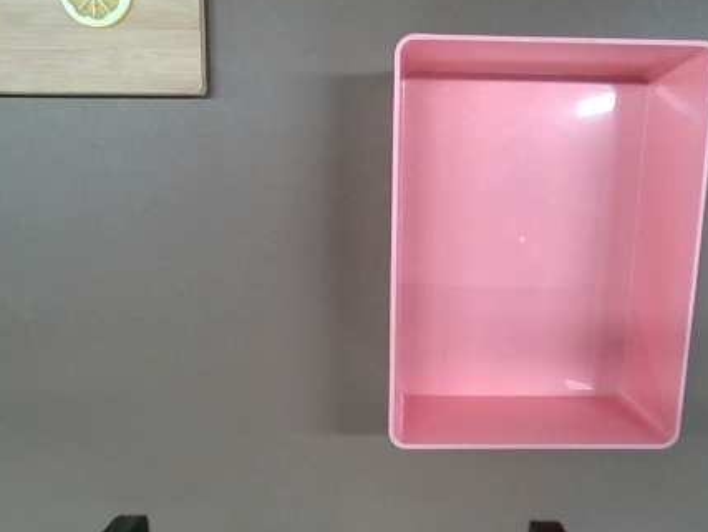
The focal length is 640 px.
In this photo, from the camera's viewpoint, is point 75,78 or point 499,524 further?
point 499,524

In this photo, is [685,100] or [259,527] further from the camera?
[259,527]

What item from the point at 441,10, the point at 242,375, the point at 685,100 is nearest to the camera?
the point at 685,100

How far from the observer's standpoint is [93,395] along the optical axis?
0.621m

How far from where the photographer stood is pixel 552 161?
574mm

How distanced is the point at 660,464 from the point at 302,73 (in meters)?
0.506

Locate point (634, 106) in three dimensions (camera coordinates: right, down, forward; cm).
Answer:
(25.0, -14.2, 56.5)

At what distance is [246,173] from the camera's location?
587mm

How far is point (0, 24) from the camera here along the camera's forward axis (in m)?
0.573

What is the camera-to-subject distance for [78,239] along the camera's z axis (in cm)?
60.0

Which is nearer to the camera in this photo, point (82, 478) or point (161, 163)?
point (161, 163)

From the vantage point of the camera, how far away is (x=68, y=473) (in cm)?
63.2

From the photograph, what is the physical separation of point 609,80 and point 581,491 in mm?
392

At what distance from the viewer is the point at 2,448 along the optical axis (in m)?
0.631

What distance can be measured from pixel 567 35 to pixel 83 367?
53.7 centimetres

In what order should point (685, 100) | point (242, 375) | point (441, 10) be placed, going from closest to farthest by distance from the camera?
point (685, 100)
point (441, 10)
point (242, 375)

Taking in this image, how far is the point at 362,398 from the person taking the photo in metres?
0.612

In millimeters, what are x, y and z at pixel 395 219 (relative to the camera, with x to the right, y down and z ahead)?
(32, -35, 496)

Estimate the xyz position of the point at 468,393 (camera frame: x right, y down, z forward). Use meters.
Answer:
(0.110, 0.123, 0.605)

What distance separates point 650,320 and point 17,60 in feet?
1.962

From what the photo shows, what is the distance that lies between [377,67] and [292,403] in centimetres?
31.9

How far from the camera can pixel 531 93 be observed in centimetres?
56.6

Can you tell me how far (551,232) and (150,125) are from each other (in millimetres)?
373
